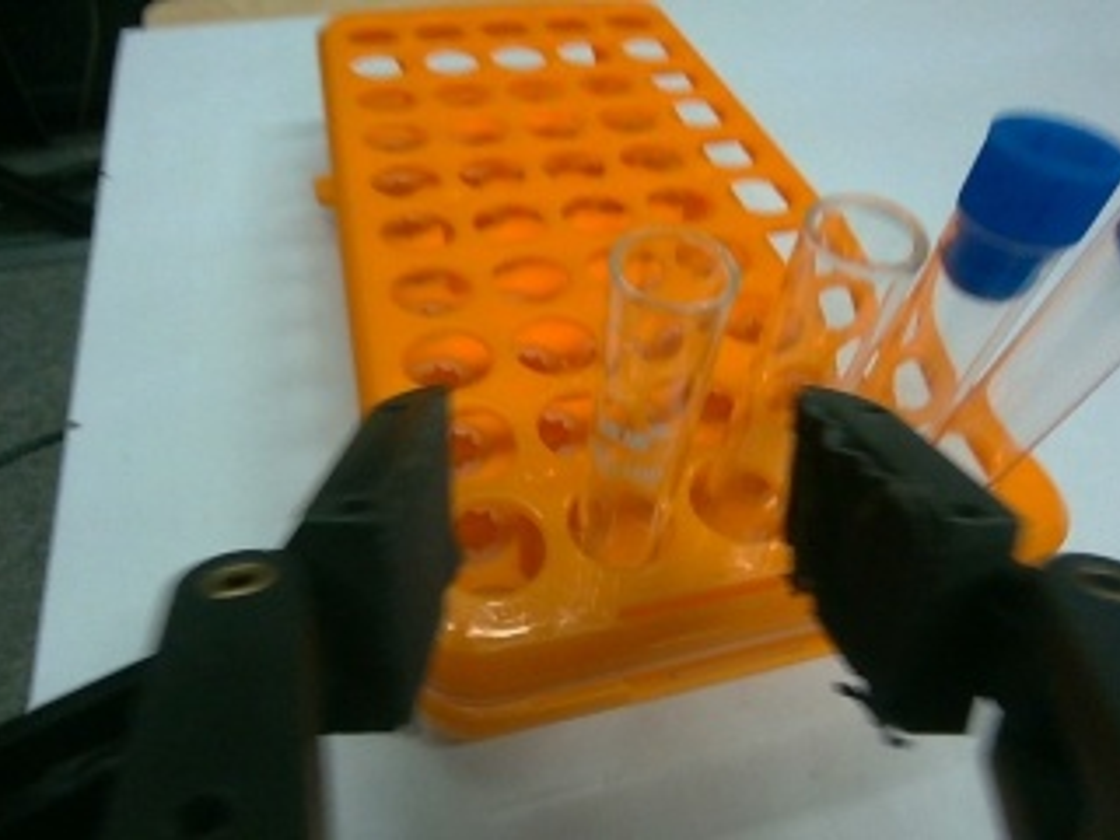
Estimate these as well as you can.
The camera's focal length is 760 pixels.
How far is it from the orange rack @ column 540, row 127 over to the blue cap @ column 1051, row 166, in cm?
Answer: Somewhere around 16.3 centimetres.
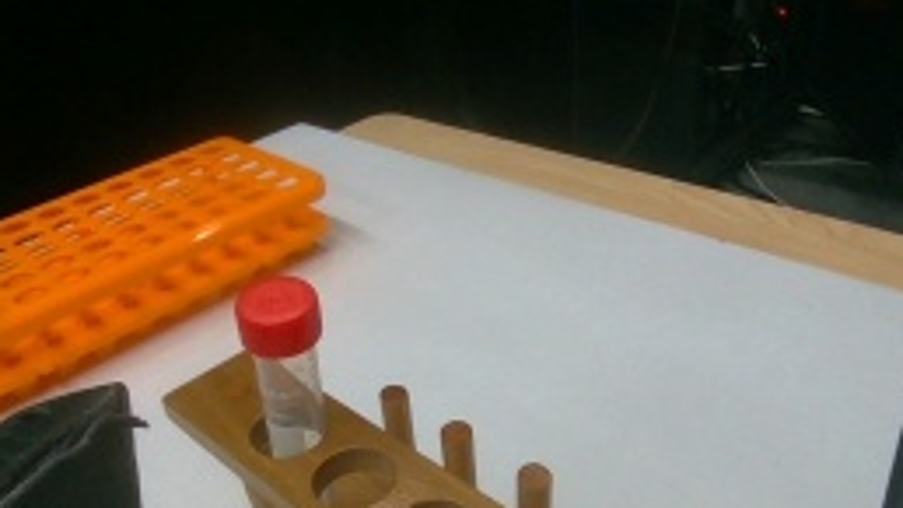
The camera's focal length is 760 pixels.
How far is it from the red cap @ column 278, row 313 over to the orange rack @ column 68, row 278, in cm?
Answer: Somewhere around 26.0 centimetres.
